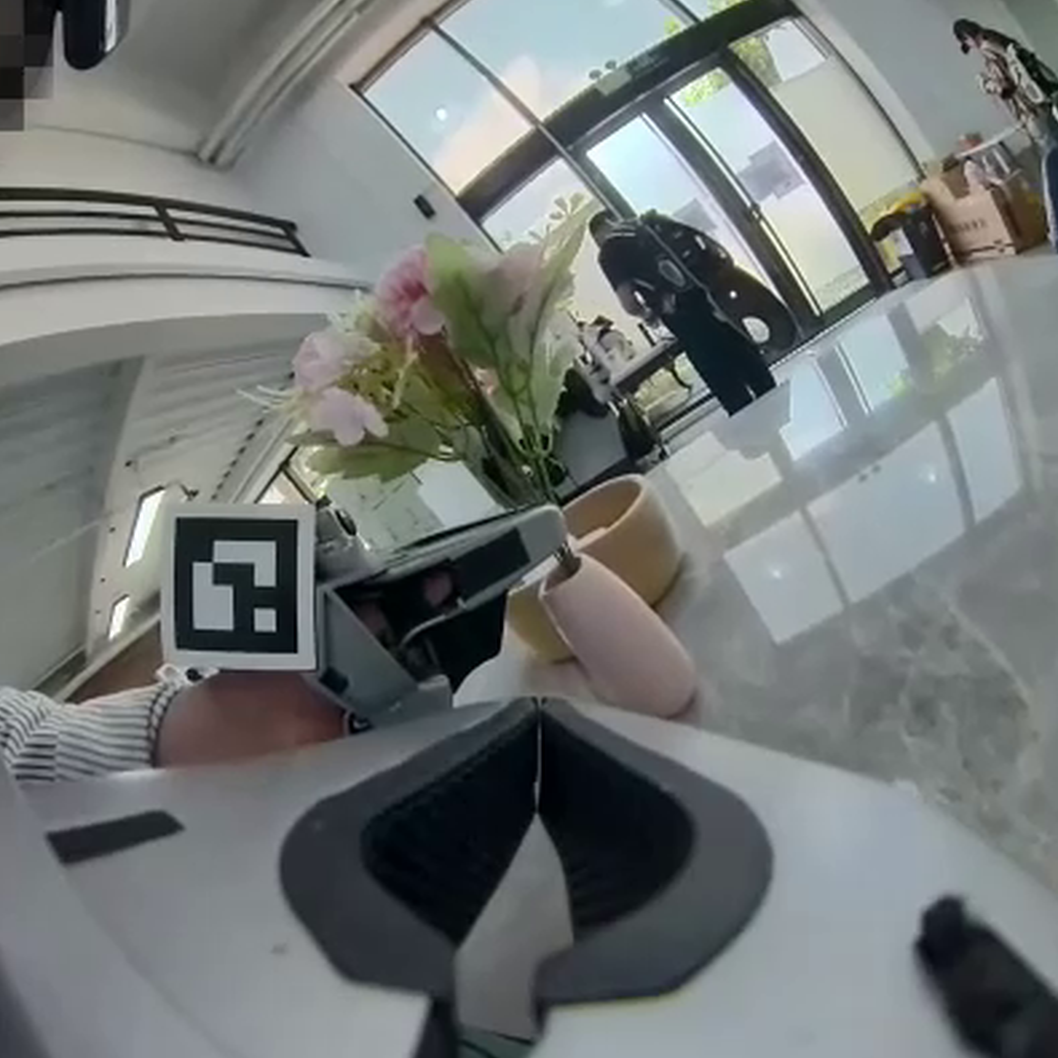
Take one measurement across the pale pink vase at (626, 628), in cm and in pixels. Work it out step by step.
Actual size: about 5.9 cm
Opposite edges: (585, 670), (649, 606)
Apparent size = sqrt((649 - 585)^2 + (670 - 606)^2) = 91 px
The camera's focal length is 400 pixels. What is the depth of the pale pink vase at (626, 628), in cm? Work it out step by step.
Depth = focal length * actual size / apparent size = 400 * 5.9 / 91 = 25.9 cm
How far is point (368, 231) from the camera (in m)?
3.009
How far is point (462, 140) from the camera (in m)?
2.871
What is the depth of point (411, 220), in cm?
295.6
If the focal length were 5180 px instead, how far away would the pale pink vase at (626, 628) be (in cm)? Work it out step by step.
Depth = focal length * actual size / apparent size = 5180 * 5.9 / 91 = 335.8 cm
